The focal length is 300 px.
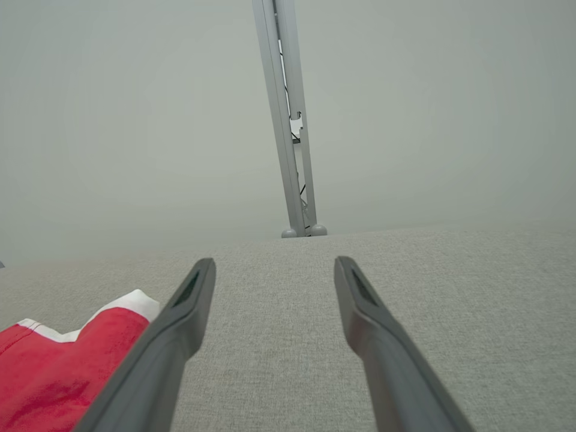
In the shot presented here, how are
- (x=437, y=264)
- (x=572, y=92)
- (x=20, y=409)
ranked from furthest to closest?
(x=572, y=92) > (x=437, y=264) > (x=20, y=409)

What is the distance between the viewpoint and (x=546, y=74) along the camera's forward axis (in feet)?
1.810

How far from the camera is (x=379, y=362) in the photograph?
2.68 inches

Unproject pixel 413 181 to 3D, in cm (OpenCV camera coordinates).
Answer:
(26.9, -7.3, 66.2)

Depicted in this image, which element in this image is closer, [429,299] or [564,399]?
[564,399]

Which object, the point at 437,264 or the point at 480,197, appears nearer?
the point at 437,264

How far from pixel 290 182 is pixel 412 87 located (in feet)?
0.978

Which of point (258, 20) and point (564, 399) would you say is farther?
point (258, 20)

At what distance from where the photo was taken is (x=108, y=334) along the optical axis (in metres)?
0.194

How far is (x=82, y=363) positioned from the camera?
176 millimetres

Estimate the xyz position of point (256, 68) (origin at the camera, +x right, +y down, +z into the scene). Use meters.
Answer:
(-0.063, -0.285, 0.595)

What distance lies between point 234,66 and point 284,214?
32.9 cm

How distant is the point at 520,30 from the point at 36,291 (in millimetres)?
867

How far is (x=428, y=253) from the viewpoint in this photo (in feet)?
1.115

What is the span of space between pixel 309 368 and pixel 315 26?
57.5cm

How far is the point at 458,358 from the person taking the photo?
8.17 inches

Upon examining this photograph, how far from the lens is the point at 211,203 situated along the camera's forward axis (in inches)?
28.46

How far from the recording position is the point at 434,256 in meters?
0.333

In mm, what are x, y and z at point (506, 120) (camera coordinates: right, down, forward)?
(413, -181, 592)

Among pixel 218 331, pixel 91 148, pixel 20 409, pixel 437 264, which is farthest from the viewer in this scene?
pixel 91 148

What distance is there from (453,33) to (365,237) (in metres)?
0.414

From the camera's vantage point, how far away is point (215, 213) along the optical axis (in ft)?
2.407

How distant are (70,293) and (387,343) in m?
0.429
